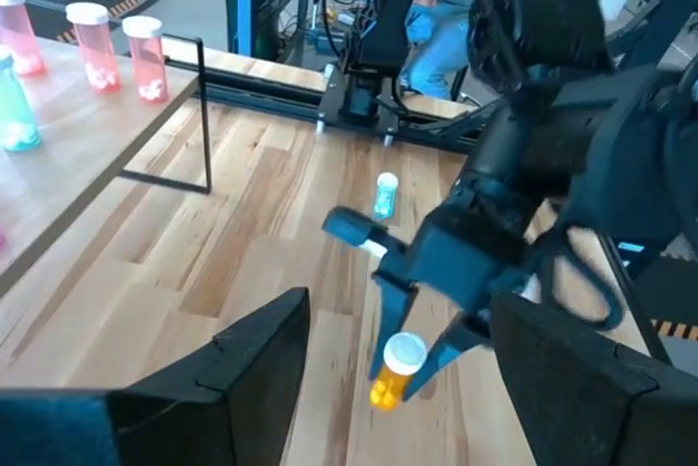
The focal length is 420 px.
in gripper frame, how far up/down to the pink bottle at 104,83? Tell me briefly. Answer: You'd move 5.7 cm up.
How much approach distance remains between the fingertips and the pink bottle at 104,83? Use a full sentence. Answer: For the fingertips to be even with the pink bottle at 104,83, the arm must advance 27.3 cm.
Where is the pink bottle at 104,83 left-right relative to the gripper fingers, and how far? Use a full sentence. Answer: The off-center distance of the pink bottle at 104,83 from the gripper centerline is 23.4 cm left.
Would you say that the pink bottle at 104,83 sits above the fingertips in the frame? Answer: Yes.
